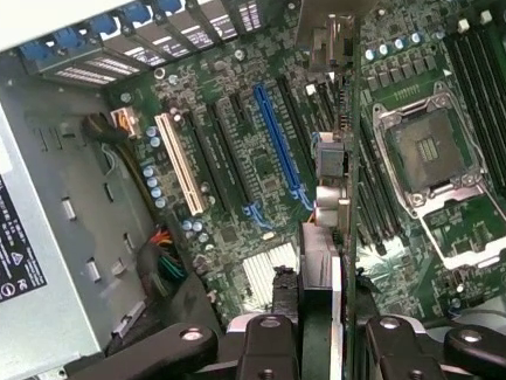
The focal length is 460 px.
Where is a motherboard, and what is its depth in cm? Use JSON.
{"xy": [223, 123], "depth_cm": 38.0}
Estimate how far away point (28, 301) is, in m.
0.24
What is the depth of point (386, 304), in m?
0.39
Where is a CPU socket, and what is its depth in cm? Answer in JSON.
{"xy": [434, 163], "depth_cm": 38.8}
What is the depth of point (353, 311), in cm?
12.1
